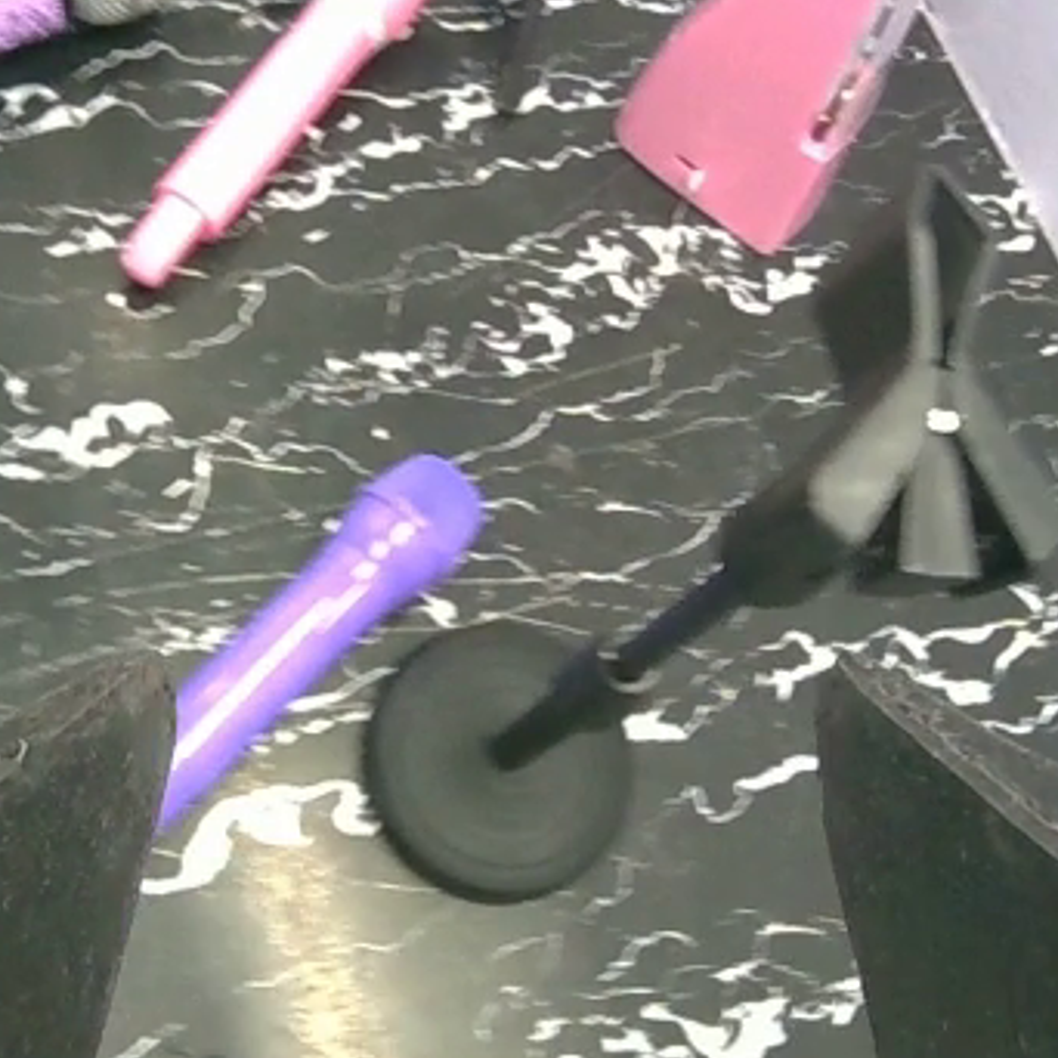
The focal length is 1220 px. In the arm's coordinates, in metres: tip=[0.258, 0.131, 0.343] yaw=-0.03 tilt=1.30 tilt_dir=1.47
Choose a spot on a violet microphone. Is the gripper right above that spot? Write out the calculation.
Violet microphone: pixel (412, 524)
Spot straight below the gripper: (251, 941)
Offset right in the picture ~ 0.044 m
Offset up in the picture ~ 0.148 m
Picture right, in the arm's axes = (cos(yaw), sin(yaw)) = (cos(-0.03), sin(-0.03)) = (1.000, -0.030)
Picture up, in the arm's axes = (-sin(yaw), cos(yaw)) = (0.030, 1.000)
Move = offset right * picture right + offset up * picture up = 0.044 * (1.000, -0.030) + 0.148 * (0.030, 1.000) = (0.048, 0.147) m
New position = tip + move = (0.258, 0.131) + (0.048, 0.147) = (0.306, 0.278) m
Distance to move = sqrt(0.048**2 + 0.147**2) = 0.155 m
Lined up (within 0.02 m)? 0.155 >= 0.02, so no
